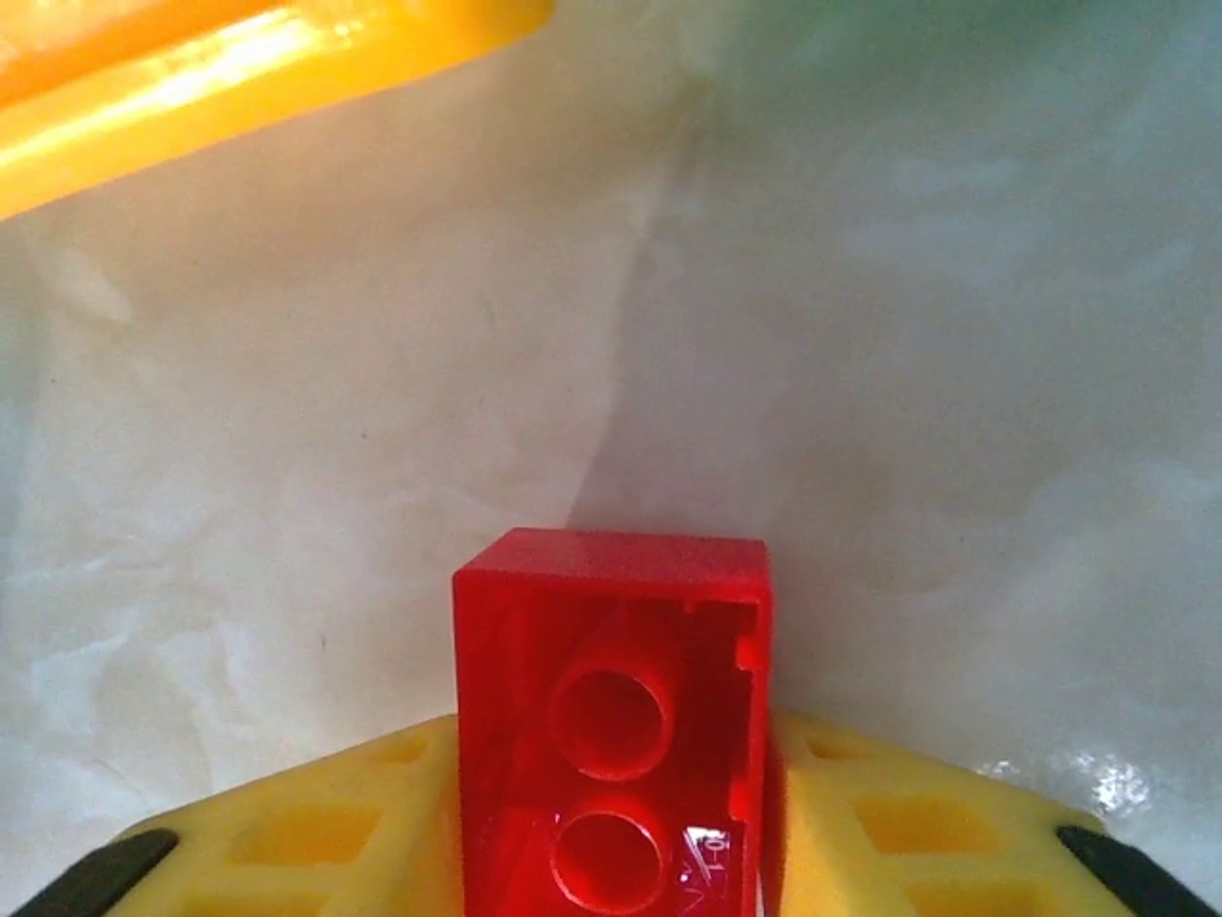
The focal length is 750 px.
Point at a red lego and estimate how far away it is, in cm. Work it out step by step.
Position in the image: (613, 650)
Edge pixels: (461, 723), (766, 723)
Apparent size = 766 - 461 = 305 px
True size: about 3.1 cm
Distance from the camera = focal length * true size / apparent size = 750 * 3.1 / 305 = 7.6 cm
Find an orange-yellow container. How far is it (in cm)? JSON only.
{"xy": [117, 86], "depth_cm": 6.5}
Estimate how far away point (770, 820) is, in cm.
8.1
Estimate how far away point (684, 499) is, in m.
0.095
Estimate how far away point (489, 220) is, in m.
0.095
